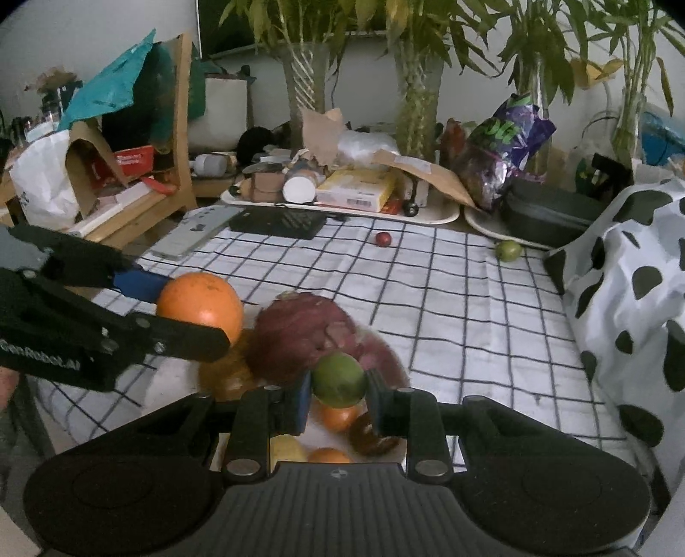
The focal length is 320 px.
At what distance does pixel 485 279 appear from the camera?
36.1 centimetres

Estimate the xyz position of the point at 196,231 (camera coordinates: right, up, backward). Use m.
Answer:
(-0.226, 0.108, -0.473)

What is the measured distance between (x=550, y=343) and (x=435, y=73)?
0.47m

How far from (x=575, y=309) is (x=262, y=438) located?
1.191ft

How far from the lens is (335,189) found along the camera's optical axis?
50.8 cm

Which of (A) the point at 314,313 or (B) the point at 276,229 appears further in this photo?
(B) the point at 276,229

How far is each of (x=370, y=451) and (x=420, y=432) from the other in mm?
135

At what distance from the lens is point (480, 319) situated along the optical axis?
308 mm

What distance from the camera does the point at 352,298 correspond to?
0.34 meters

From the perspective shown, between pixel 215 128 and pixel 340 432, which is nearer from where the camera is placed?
pixel 340 432

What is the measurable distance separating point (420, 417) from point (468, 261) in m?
0.35

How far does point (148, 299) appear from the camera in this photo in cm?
17.4

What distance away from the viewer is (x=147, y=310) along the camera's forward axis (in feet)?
1.10

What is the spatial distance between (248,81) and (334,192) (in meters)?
0.82

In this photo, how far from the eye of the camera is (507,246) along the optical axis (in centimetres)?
38.3

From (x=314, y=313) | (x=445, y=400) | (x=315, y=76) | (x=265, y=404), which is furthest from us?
(x=315, y=76)

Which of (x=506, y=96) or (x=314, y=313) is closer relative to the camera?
(x=314, y=313)

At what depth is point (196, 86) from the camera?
79.5 centimetres

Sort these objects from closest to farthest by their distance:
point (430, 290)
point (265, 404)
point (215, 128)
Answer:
point (265, 404) < point (430, 290) < point (215, 128)

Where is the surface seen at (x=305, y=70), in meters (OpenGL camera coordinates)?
(-0.064, 0.452, -0.520)

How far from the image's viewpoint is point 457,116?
2.884 ft

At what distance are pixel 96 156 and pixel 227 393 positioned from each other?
1.03 metres

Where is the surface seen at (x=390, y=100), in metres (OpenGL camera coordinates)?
(0.179, 0.676, -0.937)
